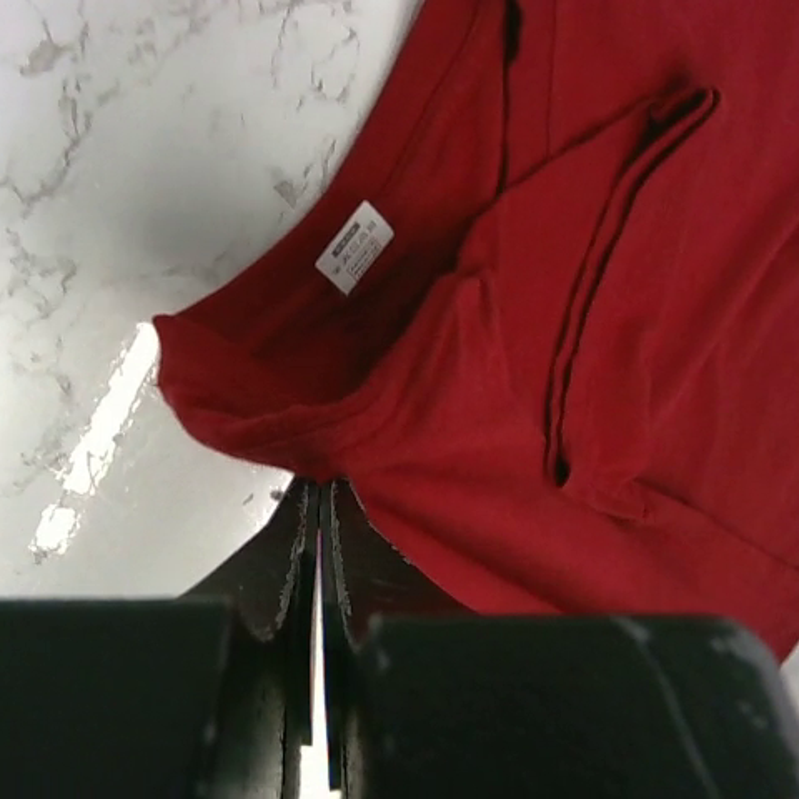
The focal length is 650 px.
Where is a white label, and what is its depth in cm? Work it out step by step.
Position in the image: (367, 233)
Edge pixels: (331, 279), (380, 216)
Size in pixels = √((380 − 331)² + (279 − 216)²) = 80 px
Real size ≈ 2.6 cm
Depth = focal length × real size / size in pixels = 650 × 2.6 / 80 = 21.1 cm
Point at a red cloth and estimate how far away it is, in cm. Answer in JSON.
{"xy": [576, 390], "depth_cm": 28.2}
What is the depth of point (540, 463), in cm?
29.2
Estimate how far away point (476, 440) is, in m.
0.256
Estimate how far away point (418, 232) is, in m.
0.221
